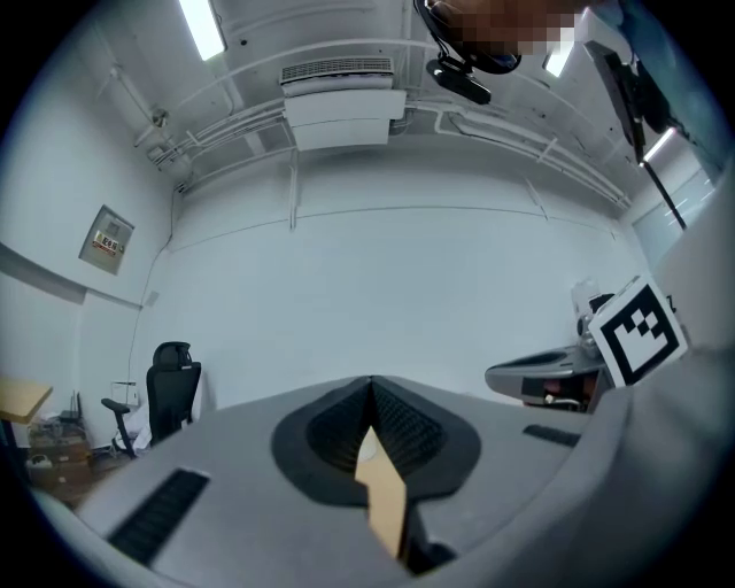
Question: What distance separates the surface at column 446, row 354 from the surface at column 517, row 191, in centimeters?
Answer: 189.9 centimeters

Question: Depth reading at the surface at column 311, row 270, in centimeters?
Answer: 111.1 centimeters

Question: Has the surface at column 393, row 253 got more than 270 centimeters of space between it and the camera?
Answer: no

